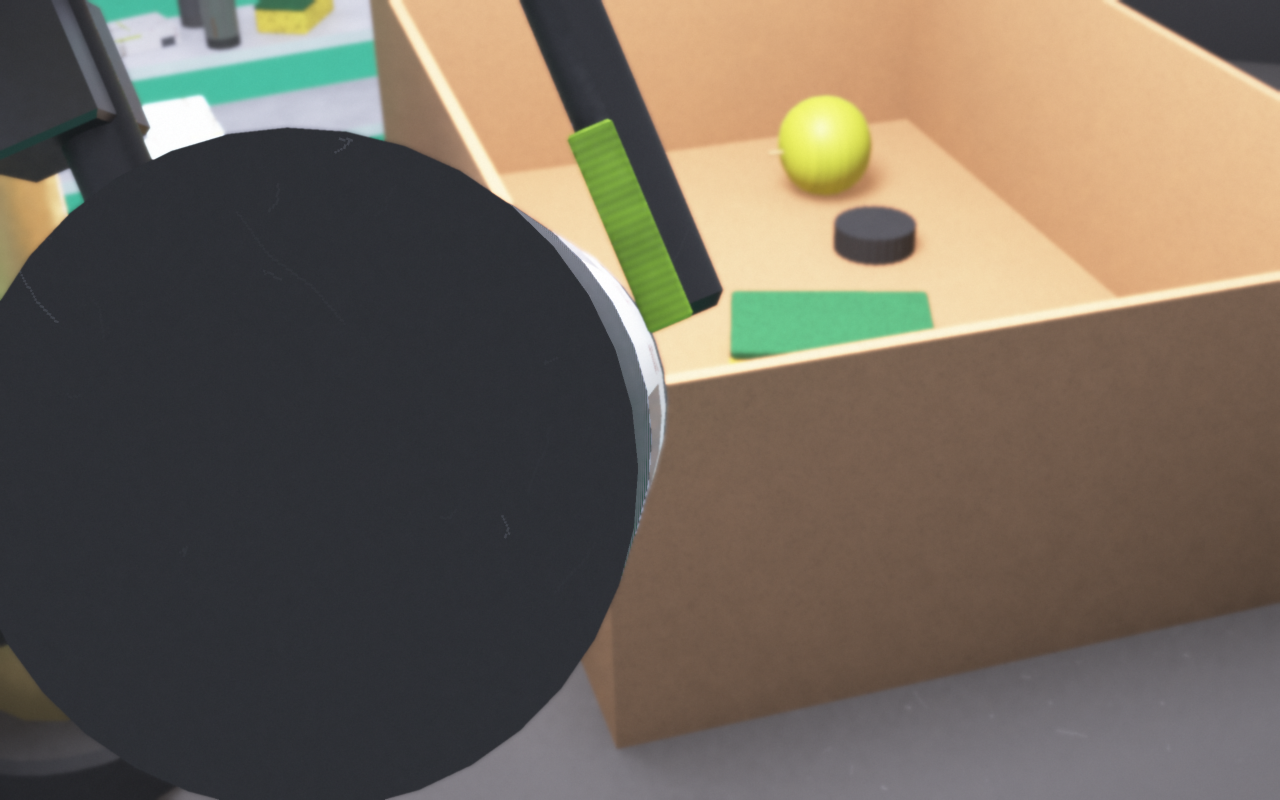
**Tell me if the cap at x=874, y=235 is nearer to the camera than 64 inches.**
yes

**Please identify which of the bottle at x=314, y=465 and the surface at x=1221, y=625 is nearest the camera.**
the bottle at x=314, y=465

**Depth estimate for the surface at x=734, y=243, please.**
approximately 42.9 inches

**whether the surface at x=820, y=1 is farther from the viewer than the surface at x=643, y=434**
yes

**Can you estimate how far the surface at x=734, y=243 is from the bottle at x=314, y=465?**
approximately 37.5 inches

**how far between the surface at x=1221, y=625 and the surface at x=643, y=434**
approximately 25.4 inches

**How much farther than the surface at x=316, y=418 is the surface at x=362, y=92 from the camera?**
approximately 90.6 inches

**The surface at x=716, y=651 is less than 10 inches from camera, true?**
no

